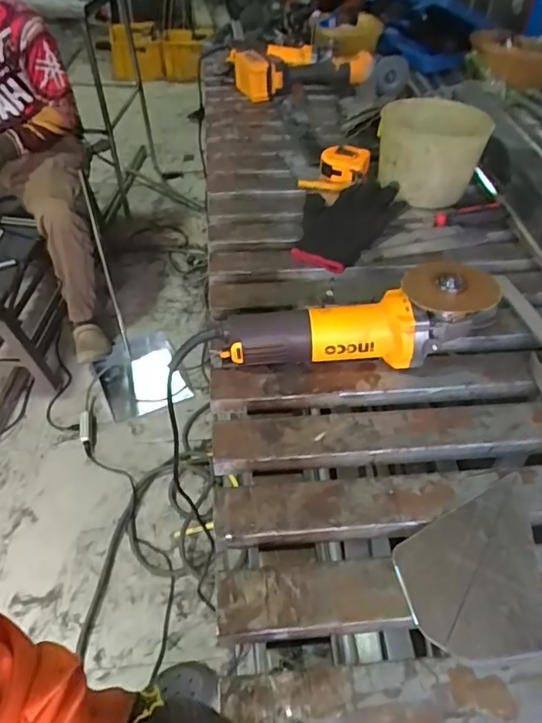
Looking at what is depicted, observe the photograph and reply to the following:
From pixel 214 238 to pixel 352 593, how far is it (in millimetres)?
560

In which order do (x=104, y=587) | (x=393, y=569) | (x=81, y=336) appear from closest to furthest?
(x=393, y=569)
(x=104, y=587)
(x=81, y=336)

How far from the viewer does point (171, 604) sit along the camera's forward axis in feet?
4.109

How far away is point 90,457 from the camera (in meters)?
1.523

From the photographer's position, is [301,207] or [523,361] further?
[301,207]

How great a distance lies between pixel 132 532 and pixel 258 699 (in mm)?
1084

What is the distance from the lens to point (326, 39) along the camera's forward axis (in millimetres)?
1238

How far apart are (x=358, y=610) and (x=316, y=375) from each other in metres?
0.247

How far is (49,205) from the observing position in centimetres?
158.1

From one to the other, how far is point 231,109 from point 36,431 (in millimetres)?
1093

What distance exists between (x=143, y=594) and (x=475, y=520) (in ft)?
3.410

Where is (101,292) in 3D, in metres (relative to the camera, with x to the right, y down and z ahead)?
(-0.693, -0.284, 2.166)

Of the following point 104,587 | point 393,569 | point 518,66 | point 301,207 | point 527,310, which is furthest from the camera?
point 104,587

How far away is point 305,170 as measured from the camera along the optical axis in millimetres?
931

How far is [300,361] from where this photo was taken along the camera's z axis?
57.2 centimetres

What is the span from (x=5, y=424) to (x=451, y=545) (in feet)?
4.999

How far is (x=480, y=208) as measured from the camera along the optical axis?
0.814 meters

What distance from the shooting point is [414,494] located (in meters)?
0.475

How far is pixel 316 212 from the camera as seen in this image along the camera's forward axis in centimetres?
81.0

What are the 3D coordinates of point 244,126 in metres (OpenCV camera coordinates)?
(-0.052, -0.461, 1.038)

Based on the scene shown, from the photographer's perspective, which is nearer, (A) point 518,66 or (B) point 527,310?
(B) point 527,310

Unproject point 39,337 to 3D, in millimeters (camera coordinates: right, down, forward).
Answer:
(-849, -87, 1944)

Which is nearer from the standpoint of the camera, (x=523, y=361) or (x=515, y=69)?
(x=523, y=361)
